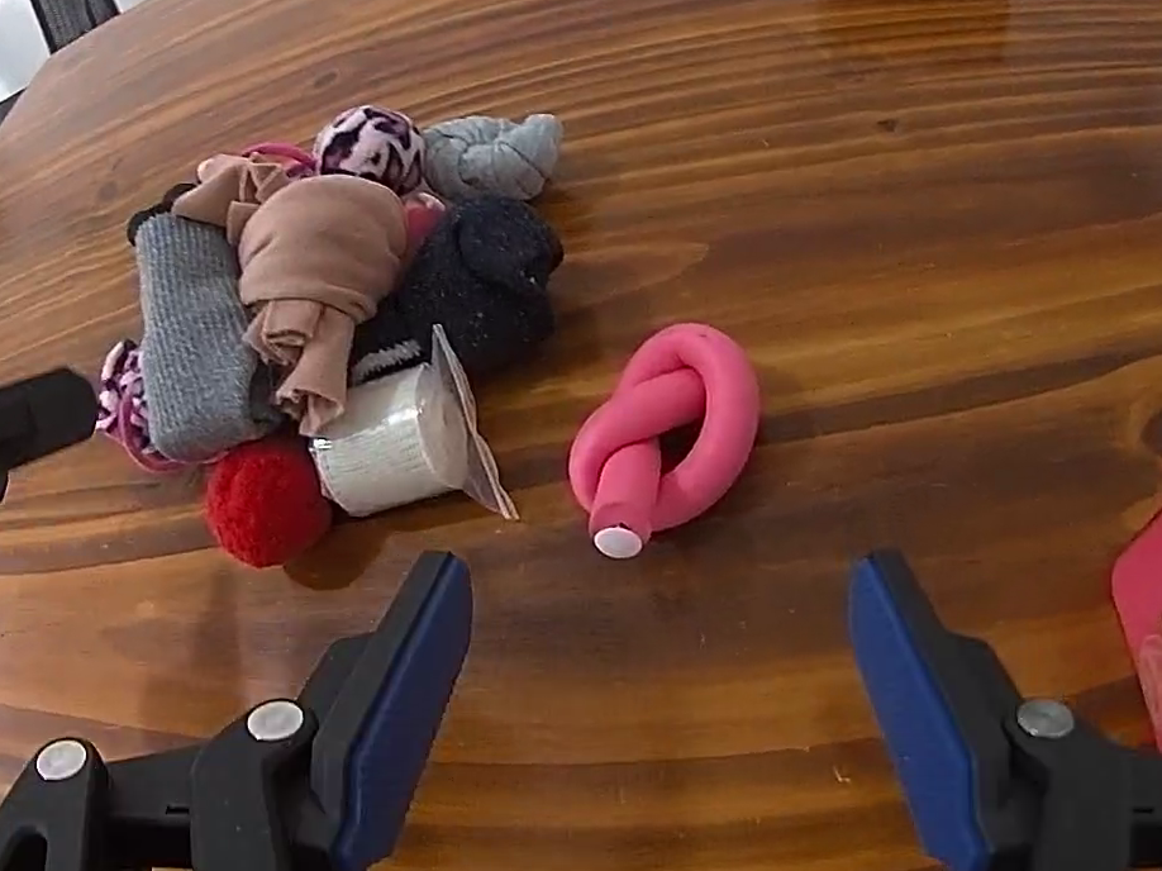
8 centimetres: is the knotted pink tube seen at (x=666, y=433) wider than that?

No

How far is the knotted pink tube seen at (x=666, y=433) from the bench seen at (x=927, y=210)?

12.8 centimetres

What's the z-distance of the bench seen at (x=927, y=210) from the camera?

26.4 centimetres

